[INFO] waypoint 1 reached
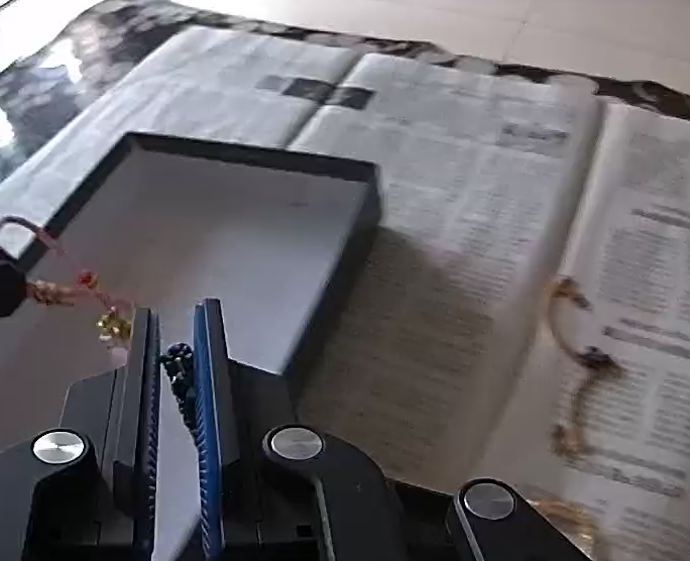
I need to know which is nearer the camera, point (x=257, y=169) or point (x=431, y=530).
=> point (x=431, y=530)
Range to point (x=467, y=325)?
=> 300 millimeters
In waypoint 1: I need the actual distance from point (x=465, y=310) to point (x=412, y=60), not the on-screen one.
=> 220 millimeters
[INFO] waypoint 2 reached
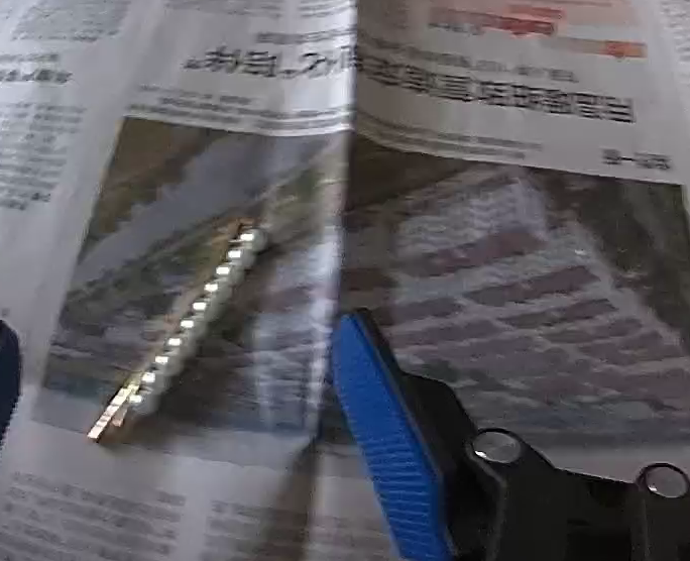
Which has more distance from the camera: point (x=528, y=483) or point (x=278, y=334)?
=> point (x=278, y=334)
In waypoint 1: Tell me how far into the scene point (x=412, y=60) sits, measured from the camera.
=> 440 millimeters
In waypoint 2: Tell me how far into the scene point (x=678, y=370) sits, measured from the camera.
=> 160 millimeters
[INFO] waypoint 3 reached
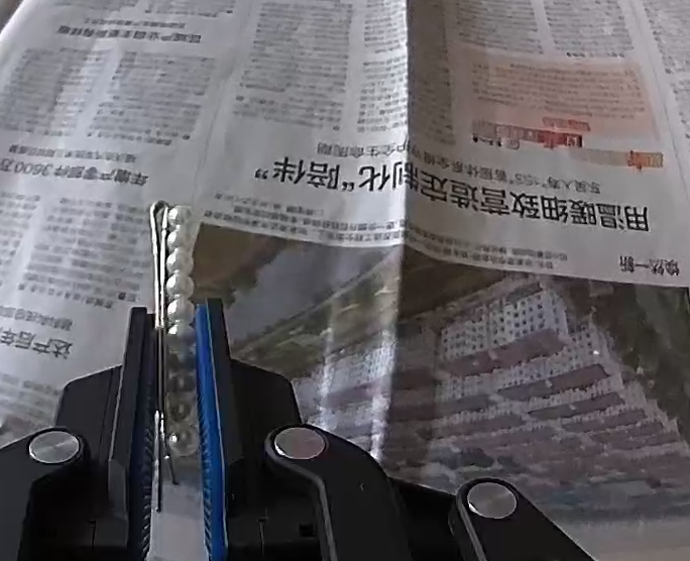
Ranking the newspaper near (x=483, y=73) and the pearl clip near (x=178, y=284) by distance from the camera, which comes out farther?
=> the newspaper
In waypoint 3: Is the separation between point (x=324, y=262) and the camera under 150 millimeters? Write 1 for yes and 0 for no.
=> 0
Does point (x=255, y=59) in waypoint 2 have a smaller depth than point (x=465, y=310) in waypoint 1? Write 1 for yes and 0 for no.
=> 1
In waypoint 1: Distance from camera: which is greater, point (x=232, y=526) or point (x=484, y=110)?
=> point (x=484, y=110)
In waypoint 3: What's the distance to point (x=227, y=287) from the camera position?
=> 193 millimeters
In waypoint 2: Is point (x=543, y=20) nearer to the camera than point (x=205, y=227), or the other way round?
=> point (x=205, y=227)
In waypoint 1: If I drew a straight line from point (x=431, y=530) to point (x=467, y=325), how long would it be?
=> 228 millimeters
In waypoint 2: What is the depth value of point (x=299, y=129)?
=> 178 millimeters
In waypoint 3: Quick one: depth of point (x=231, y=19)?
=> 255 millimeters
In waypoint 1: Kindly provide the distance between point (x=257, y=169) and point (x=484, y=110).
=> 159 millimeters
